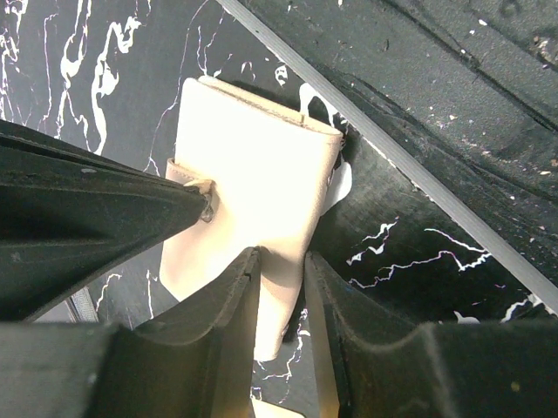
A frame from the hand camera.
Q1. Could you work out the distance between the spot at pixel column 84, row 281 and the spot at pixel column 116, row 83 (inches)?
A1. 5.0in

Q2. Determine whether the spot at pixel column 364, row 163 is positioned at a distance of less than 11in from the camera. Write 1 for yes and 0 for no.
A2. 1

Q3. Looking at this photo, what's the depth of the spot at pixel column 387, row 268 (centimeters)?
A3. 13.1cm

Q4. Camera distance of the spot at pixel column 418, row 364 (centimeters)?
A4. 3.5cm

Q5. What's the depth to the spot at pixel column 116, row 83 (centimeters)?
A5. 21.3cm

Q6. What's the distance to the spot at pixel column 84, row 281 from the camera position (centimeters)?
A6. 13.6cm

